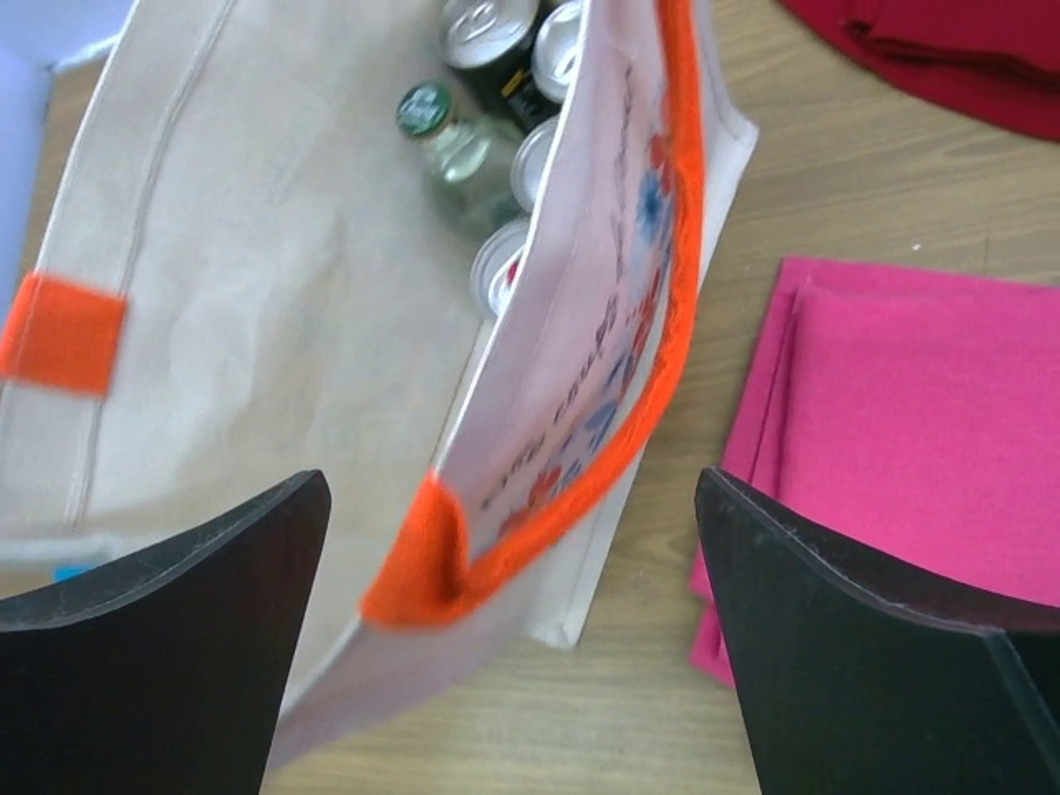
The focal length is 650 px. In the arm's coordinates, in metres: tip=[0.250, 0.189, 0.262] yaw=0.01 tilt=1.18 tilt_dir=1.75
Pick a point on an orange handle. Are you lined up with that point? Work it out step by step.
Orange handle: pixel (428, 583)
Going straight down, the gripper lands at: (688, 541)
Error right in the picture ≈ -0.024 m
Error up in the picture ≈ -0.022 m
Picture right, in the arm's axes = (cos(yaw), sin(yaw)) = (cos(0.01), sin(0.01)) = (1.000, 0.010)
Picture up, in the arm's axes = (-sin(yaw), cos(yaw)) = (-0.010, 1.000)
Move = error right × picture right + error up × picture up = -0.024 × (1.000, 0.010) + (-0.022) × (-0.010, 1.000) = (-0.024, -0.022) m
New position = tip + move = (0.250, 0.189) + (-0.024, -0.022) = (0.226, 0.167) m
Length of the move = √((-0.024)² + (-0.022)²) = 0.033 m
Lined up (within 0.02 m)? 0.033 ≥ 0.02, so no
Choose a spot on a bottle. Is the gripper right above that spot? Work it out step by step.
Bottle: pixel (469, 153)
Going straight down, the gripper lands at: (688, 541)
Error right in the picture ≈ -0.065 m
Error up in the picture ≈ 0.174 m
Picture right, in the arm's axes = (cos(yaw), sin(yaw)) = (cos(0.01), sin(0.01)) = (1.000, 0.010)
Picture up, in the arm's axes = (-sin(yaw), cos(yaw)) = (-0.010, 1.000)
Move = error right × picture right + error up × picture up = -0.065 × (1.000, 0.010) + 0.174 × (-0.010, 1.000) = (-0.067, 0.173) m
New position = tip + move = (0.250, 0.189) + (-0.067, 0.173) = (0.183, 0.362) m
Length of the move = √((-0.067)² + 0.173²) = 0.186 m
Lined up (within 0.02 m)? 0.186 ≥ 0.02, so no
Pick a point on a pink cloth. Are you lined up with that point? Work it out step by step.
Pink cloth: pixel (906, 373)
Going straight down, the gripper lands at: (688, 541)
Error right in the picture ≈ 0.118 m
Error up in the picture ≈ 0.074 m
Picture right, in the arm's axes = (cos(yaw), sin(yaw)) = (cos(0.01), sin(0.01)) = (1.000, 0.010)
Picture up, in the arm's axes = (-sin(yaw), cos(yaw)) = (-0.010, 1.000)
Move = error right × picture right + error up × picture up = 0.118 × (1.000, 0.010) + 0.074 × (-0.010, 1.000) = (0.117, 0.075) m
New position = tip + move = (0.250, 0.189) + (0.117, 0.075) = (0.367, 0.264) m
Length of the move = √(0.117² + 0.075²) = 0.139 m
Lined up (within 0.02 m)? 0.139 ≥ 0.02, so no
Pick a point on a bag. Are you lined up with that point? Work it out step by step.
Bag: pixel (244, 310)
Going straight down, the gripper lands at: (688, 541)
Error right in the picture ≈ -0.162 m
Error up in the picture ≈ 0.098 m
Picture right, in the arm's axes = (cos(yaw), sin(yaw)) = (cos(0.01), sin(0.01)) = (1.000, 0.010)
Picture up, in the arm's axes = (-sin(yaw), cos(yaw)) = (-0.010, 1.000)
Move = error right × picture right + error up × picture up = -0.162 × (1.000, 0.010) + 0.098 × (-0.010, 1.000) = (-0.163, 0.096) m
New position = tip + move = (0.250, 0.189) + (-0.163, 0.096) = (0.087, 0.285) m
Length of the move = √((-0.163)² + 0.096²) = 0.189 m
Lined up (within 0.02 m)? 0.189 ≥ 0.02, so no
